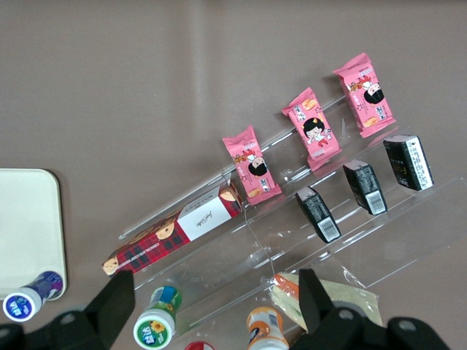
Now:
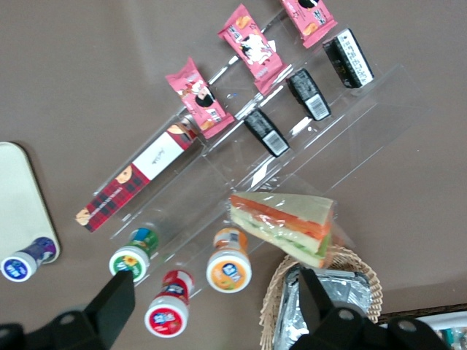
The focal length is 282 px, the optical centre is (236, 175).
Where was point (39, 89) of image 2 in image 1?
[89, 124]
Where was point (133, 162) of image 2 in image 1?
[177, 221]
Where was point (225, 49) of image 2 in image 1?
[280, 120]
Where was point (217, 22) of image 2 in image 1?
[278, 94]
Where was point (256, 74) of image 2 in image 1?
[312, 154]
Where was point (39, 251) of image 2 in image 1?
[46, 288]
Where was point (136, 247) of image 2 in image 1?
[165, 311]
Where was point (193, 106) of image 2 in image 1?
[245, 172]
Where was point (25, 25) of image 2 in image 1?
[93, 65]
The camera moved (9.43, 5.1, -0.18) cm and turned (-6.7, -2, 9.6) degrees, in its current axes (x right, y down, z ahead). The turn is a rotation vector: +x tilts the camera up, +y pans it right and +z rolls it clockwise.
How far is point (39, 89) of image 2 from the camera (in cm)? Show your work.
Same point in image 1: (89, 124)
Lens distortion: small
Corrected for the turn = (89, 124) rotated by (6.7, 2, -9.6) degrees = (89, 115)
Shift in x = 89 − 39 = 50 px
Pixels from centre = 89 − 236 = -147 px
Depth = (focal length × move right − pixels from centre × move ahead) / shift = (282 × 9.43 − (-147) × (-0.18)) / 50 = (2659.26 − 26.46) / 50 = 2632.8 / 50 = 52.7 cm
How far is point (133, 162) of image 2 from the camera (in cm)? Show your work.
Same point in image 1: (177, 221)
Lens distortion: small
Corrected for the turn = (177, 221) rotated by (6.7, 2, -9.6) degrees = (193, 196)
Shift in x = 193 − 133 = 60 px
Pixels from centre = 193 − 236 = -43 px
Depth = (focal length × move right − pixels from centre × move ahead) / shift = (282 × 9.43 − (-43) × (-0.18)) / 60 = (2659.26 − 7.74) / 60 = 2651.52 / 60 = 44.2 cm
